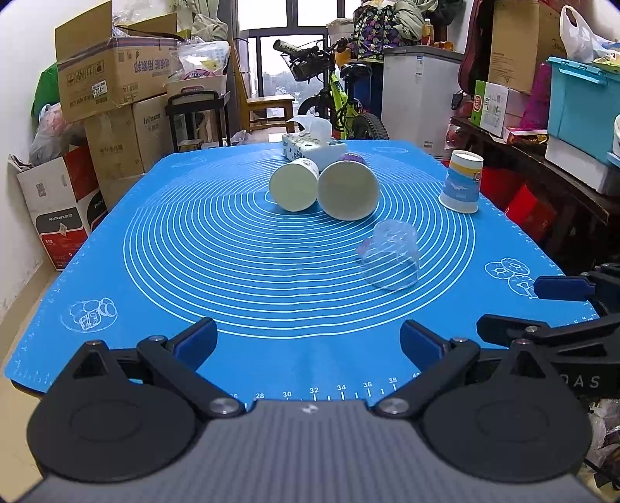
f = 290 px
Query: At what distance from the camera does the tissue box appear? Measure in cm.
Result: 50.9
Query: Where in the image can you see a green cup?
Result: not in this picture
